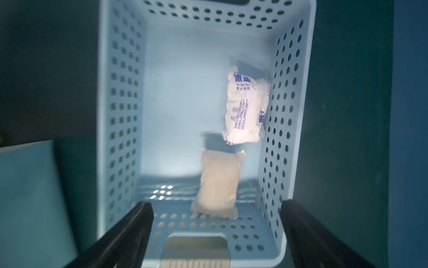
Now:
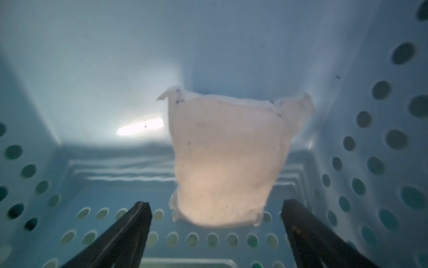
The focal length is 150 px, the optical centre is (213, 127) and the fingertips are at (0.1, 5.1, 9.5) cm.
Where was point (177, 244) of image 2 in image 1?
[195, 227]
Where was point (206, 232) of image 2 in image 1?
[210, 221]
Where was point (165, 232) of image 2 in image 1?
[188, 223]
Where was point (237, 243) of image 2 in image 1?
[225, 227]
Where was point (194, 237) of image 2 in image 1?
[203, 225]
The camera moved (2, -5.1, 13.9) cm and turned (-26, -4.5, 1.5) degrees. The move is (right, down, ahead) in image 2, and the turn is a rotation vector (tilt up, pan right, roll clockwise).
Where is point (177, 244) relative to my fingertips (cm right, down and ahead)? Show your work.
In image 1: (195, 227)
Lens distortion: small
Corrected for the turn = (195, 227) rotated by (26, 4.5, -1.5) degrees = (210, 147)
Parallax in y = 147 - 244 = -97 px
Pixels from centre = 147 - 127 = 20 px
Depth = (focal length * move down - pixels from centre * move ahead) / parallax = (150 * (-5.1) - 20 * 13.9) / (-97) = (-765 - 278) / (-97) = -1043 / (-97) = 10.8 cm
Right of the camera ≈ -2.6 cm
Down from the camera ≈ 7.9 cm
Offset = (right, down, depth) - fingertips = (-2.6, 7.9, 10.8) - (0.1, 5.1, 9.5) = (-2.7, 2.8, 1.3) cm
If I closed now, would that point be between the fingertips? no
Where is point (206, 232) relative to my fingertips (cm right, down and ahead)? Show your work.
In image 1: (210, 221)
Lens distortion: small
Corrected for the turn = (210, 221) rotated by (26, 4.5, -1.5) degrees = (223, 143)
Parallax in y = 143 - 232 = -89 px
Pixels from centre = 143 - 127 = 16 px
Depth = (focal length * move down - pixels from centre * move ahead) / parallax = (150 * (-5.1) - 16 * 13.9) / (-89) = (-765 - 222.4) / (-89) = -987.4 / (-89) = 11.1 cm
Right of the camera ≈ -0.5 cm
Down from the camera ≈ 7.2 cm
Offset = (right, down, depth) - fingertips = (-0.5, 7.2, 11.1) - (0.1, 5.1, 9.5) = (-0.6, 2.1, 1.6) cm
If I closed now, would that point be between the fingertips? no
